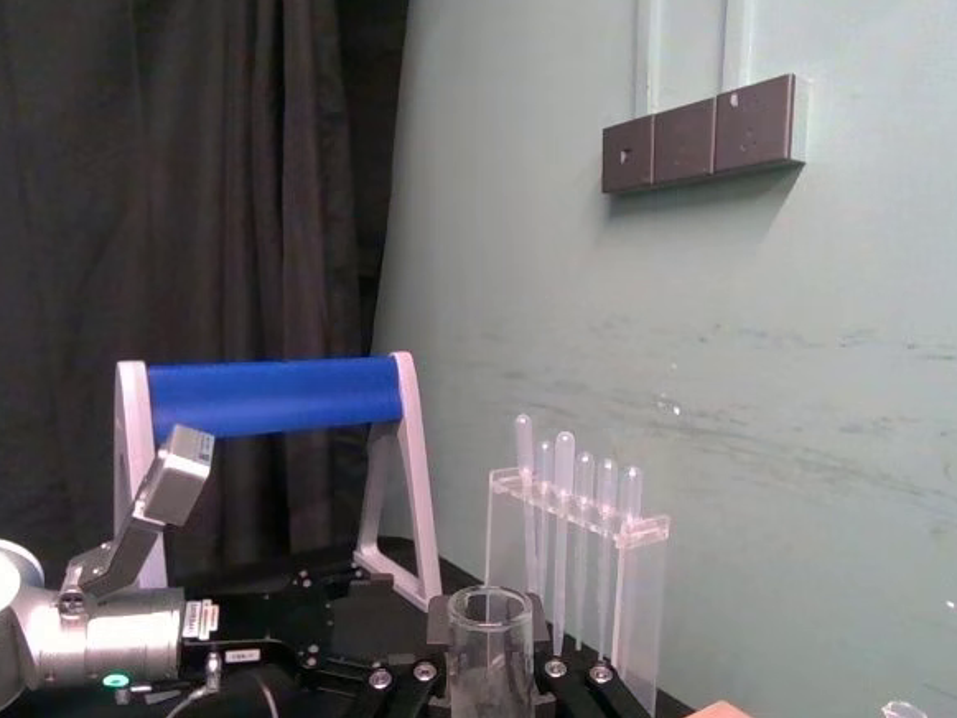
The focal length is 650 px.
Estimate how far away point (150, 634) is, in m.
0.395
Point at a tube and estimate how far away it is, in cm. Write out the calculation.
Location: (490, 662)
Edges: (447, 666), (532, 666)
Apparent size = 532 − 447 = 85 px
True size ≈ 1.9 cm
Depth = focal length × true size / apparent size = 650 × 1.9 / 85 = 14.5 cm
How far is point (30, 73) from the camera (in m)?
1.058
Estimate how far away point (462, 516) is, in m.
1.299
